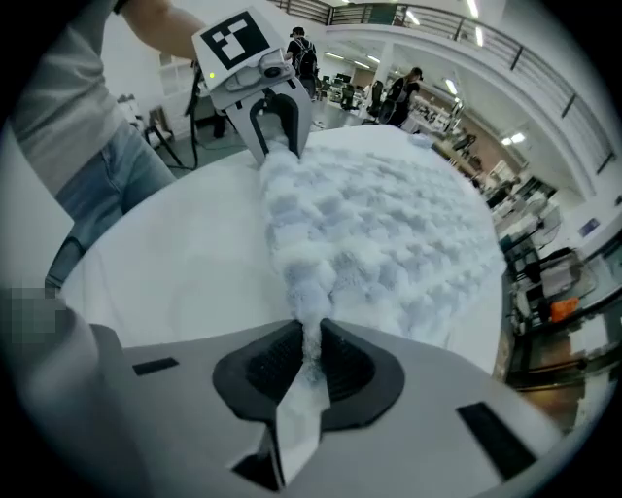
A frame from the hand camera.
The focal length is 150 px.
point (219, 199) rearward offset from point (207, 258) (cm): 3.6
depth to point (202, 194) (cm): 16.7
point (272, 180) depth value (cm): 16.2
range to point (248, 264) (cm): 13.5
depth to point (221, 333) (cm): 10.3
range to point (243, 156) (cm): 21.6
